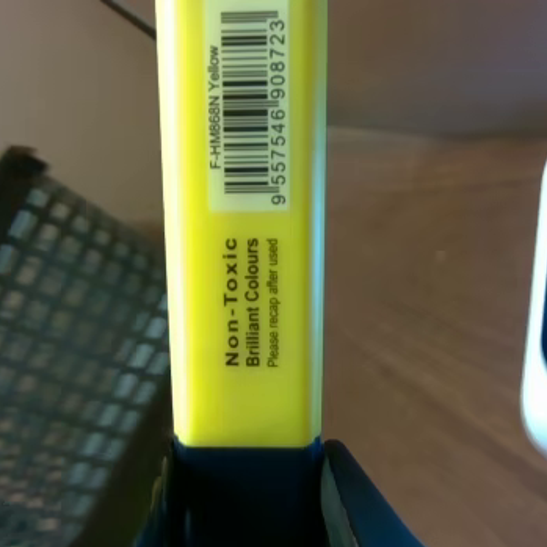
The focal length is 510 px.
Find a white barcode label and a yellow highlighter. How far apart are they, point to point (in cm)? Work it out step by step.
White barcode label: at (249, 94), depth ≈ 7.3 cm
Yellow highlighter: at (242, 55), depth ≈ 7.3 cm
Gap across the image ≈ 0.5 cm
Depth gap = 7.3 − 7.3 = 0.0 cm
Distance = √(gap across the image² + depth gap²) = √(0.5² + 0.0²) = 0.5 cm
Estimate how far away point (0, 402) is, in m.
0.519
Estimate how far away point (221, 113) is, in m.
0.074
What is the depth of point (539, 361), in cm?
16.2
